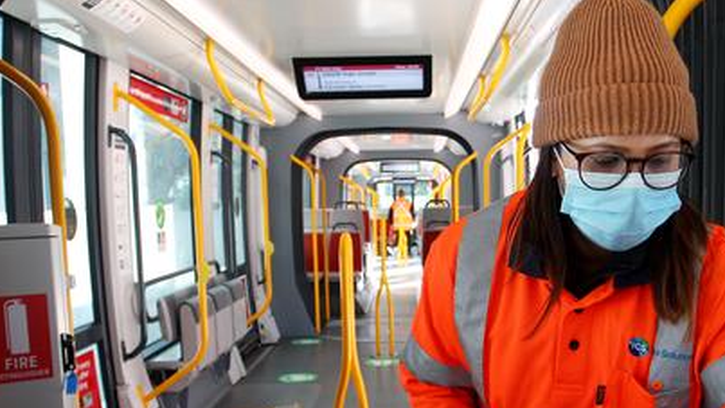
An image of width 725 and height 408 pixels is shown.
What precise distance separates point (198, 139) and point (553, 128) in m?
5.65

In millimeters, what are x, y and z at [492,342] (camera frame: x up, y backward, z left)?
(-277, -1296, -259)

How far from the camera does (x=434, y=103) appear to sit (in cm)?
731

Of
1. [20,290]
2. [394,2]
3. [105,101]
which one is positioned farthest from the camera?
[105,101]

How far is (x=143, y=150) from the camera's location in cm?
567

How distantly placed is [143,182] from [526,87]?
3.31 m

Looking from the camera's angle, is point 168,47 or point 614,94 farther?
point 168,47

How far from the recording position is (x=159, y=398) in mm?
4939

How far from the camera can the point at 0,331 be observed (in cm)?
229

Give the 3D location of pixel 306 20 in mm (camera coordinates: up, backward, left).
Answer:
(1100, -4114, 325)

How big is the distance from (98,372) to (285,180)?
4.05 meters

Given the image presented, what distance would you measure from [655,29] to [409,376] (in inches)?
34.9

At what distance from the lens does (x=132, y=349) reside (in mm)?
4664

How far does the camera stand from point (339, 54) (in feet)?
16.5

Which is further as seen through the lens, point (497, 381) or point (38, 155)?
point (38, 155)

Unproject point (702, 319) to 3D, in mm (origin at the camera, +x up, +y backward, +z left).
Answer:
(-213, -1165, -629)

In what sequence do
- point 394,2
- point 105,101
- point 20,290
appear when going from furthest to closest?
point 105,101, point 394,2, point 20,290

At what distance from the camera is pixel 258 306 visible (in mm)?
8292

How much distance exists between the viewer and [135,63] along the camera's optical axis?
182 inches

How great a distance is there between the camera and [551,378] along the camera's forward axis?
3.98 feet

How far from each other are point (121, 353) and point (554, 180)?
3880mm

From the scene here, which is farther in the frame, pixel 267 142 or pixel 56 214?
pixel 267 142

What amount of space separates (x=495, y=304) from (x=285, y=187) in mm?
6952
